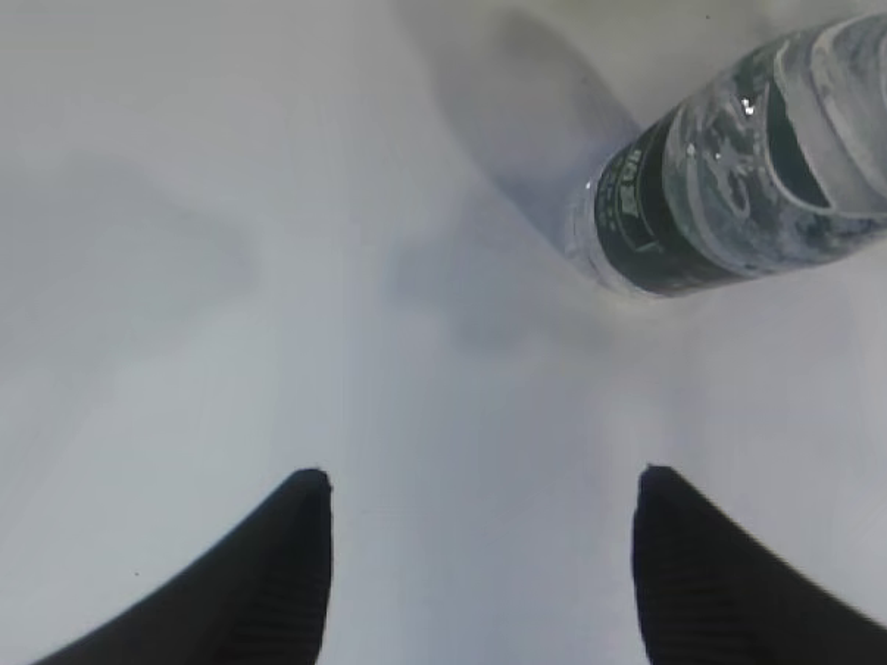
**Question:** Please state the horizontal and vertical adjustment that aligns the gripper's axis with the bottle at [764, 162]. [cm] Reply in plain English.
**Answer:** To center the bottle at [764, 162] on the tool axis, the gripper moves 6.6cm to the right and 4.8cm up.

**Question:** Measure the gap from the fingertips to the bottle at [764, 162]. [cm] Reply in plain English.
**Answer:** The bottle at [764, 162] sits 11.0cm from the gripper's fingertips.

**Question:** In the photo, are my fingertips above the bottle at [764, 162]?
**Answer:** No.

